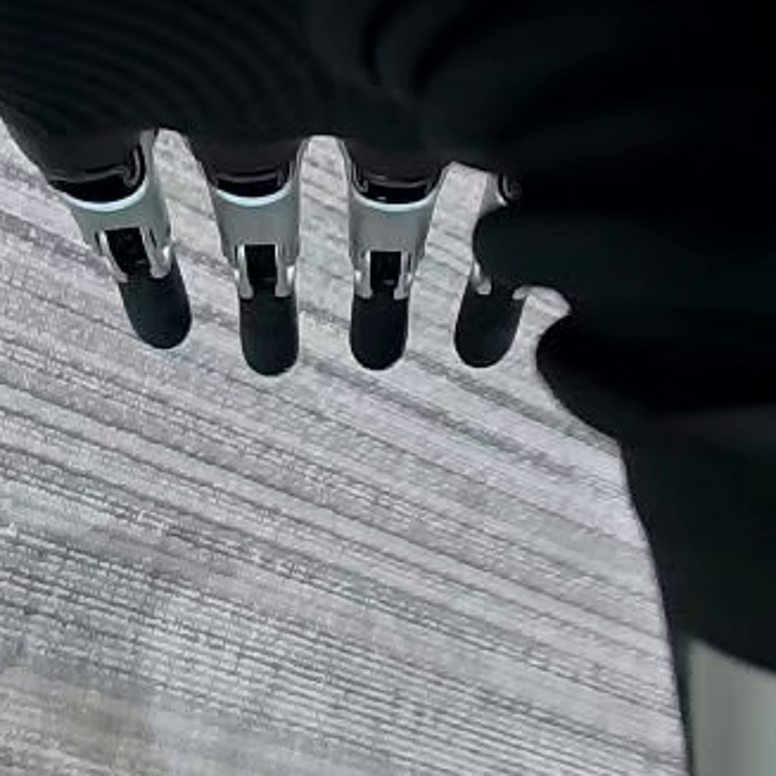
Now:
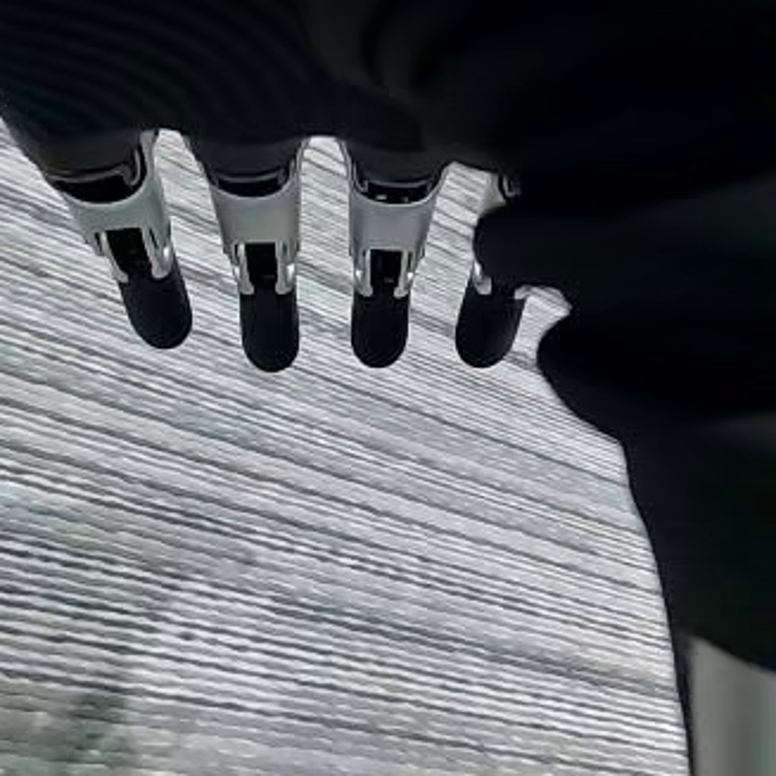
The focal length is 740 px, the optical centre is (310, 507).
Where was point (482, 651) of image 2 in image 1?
[640, 749]
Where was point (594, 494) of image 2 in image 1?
hidden
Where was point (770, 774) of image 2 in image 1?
on the gripper
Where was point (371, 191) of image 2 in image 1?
on the gripper
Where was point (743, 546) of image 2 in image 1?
on the gripper
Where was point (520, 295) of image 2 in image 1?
on the gripper
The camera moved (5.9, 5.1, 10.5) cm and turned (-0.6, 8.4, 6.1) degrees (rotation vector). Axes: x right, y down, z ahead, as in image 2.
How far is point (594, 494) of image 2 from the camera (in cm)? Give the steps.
In image 1: hidden, so can't triangulate
Estimated depth ≈ 47.5 cm
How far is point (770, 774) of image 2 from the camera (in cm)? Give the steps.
In image 1: it moves with the camera, so can't triangulate
Estimated depth ≈ 6.9 cm
